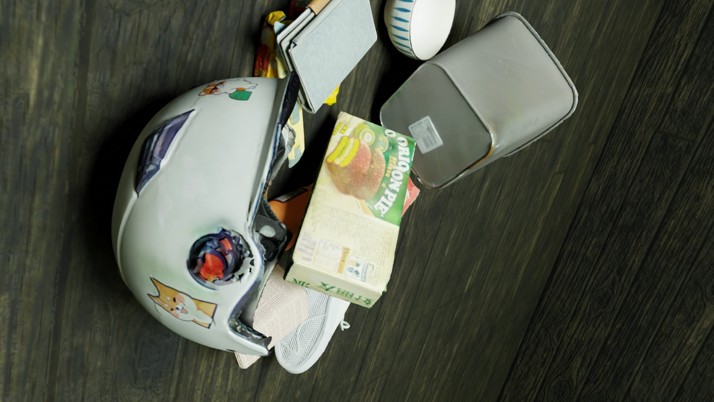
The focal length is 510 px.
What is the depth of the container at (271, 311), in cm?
66.7
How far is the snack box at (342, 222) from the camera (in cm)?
64.6
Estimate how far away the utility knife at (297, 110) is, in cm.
57.1
